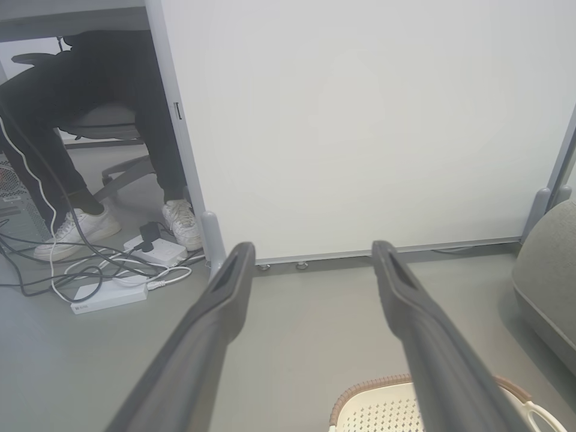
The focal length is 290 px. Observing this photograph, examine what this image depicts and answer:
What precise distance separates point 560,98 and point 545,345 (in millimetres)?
611

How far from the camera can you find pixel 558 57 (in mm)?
617

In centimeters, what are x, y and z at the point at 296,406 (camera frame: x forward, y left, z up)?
(55.4, -1.5, -37.4)

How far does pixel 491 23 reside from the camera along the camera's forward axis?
23.10 inches

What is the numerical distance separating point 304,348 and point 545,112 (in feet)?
2.766

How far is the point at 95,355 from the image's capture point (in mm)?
711

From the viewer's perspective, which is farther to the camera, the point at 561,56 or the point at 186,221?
the point at 186,221

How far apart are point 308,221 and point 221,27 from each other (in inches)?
18.76

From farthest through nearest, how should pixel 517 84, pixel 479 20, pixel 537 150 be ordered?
pixel 537 150, pixel 517 84, pixel 479 20

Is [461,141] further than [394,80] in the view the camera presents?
Yes

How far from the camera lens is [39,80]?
1.017 m

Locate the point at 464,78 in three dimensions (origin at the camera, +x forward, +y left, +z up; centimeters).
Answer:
(64.0, -40.5, 31.7)

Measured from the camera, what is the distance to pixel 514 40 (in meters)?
0.602

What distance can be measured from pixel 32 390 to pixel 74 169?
29.69 inches

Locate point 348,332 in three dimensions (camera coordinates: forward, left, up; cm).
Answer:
(69.6, -14.8, -28.7)

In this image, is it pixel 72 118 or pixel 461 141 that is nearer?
pixel 461 141

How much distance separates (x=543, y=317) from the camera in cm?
52.4

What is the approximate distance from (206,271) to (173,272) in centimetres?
10.5

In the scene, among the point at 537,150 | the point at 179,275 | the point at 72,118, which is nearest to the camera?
the point at 537,150

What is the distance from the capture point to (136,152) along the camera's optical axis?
83.92 inches

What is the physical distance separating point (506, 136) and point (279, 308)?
752mm

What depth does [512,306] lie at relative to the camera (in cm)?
70.8

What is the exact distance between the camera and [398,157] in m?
0.725
